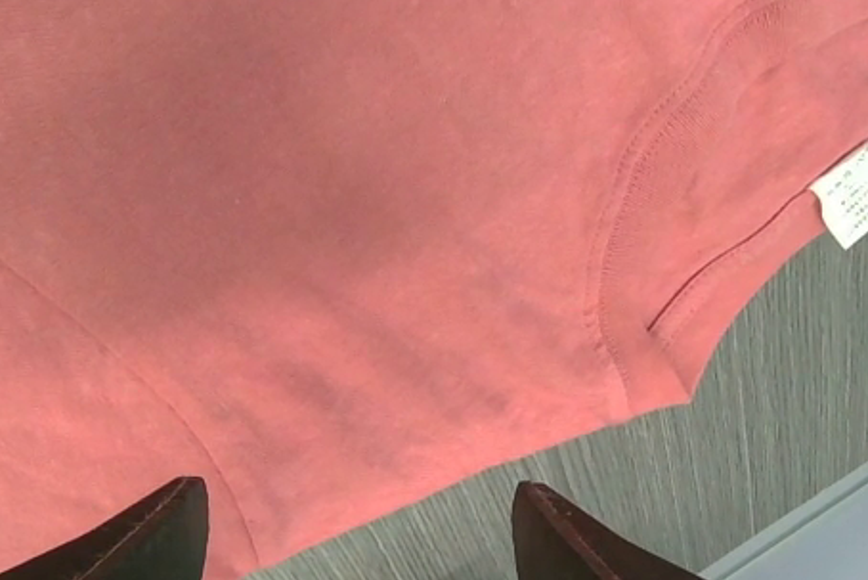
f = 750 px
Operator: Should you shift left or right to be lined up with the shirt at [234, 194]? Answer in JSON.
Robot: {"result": "left"}
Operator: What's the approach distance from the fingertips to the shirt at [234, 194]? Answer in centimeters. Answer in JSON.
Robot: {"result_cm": 7.4}
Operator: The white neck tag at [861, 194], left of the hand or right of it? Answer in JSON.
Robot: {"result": "right"}
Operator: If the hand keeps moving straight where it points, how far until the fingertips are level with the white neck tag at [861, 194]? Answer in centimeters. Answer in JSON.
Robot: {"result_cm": 13.3}
